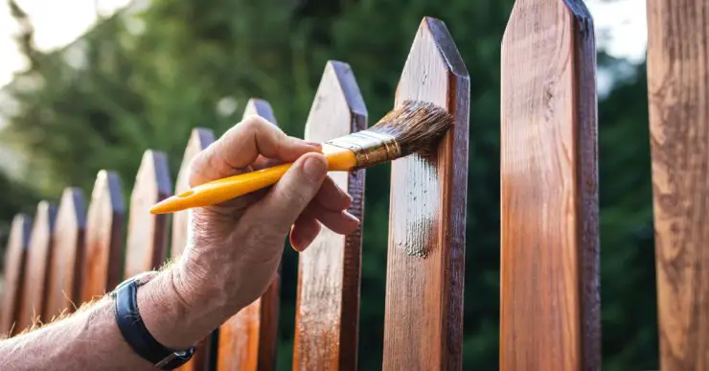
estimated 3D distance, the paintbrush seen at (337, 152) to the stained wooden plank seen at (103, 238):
65 cm
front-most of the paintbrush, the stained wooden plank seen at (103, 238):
The paintbrush
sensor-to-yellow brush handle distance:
70 cm
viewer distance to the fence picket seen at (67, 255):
143 cm
